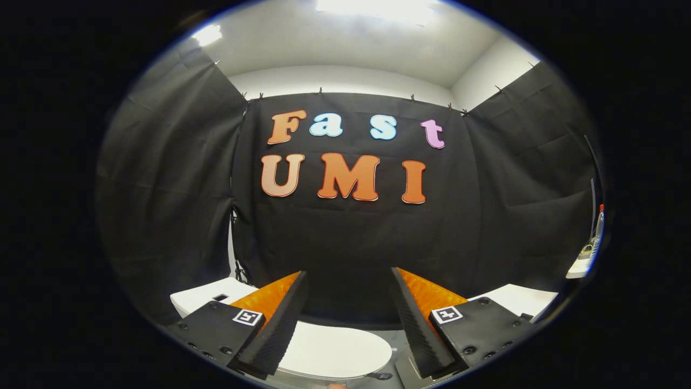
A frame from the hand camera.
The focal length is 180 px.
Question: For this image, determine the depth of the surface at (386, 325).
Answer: It's about 96.1cm away.

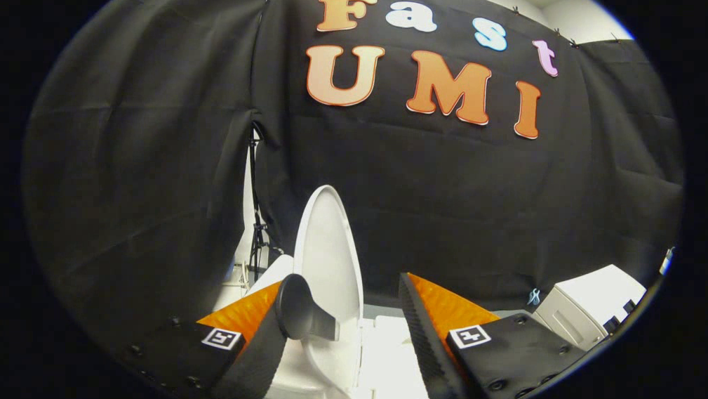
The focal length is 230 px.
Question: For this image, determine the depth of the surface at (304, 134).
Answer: It's about 92.0cm away.

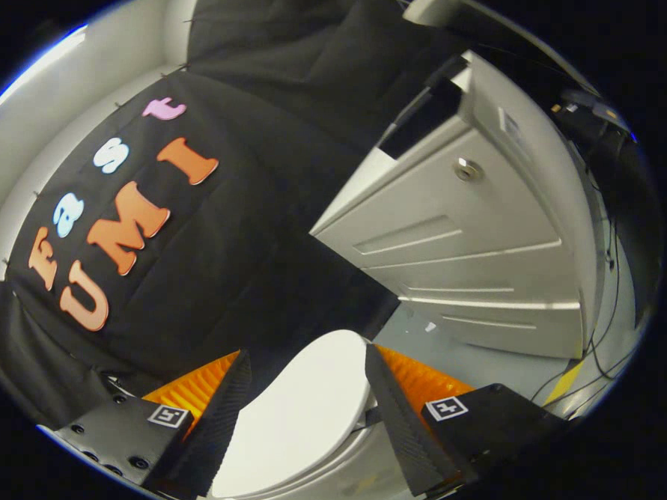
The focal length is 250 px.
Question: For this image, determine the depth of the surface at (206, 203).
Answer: It's about 59.6cm away.

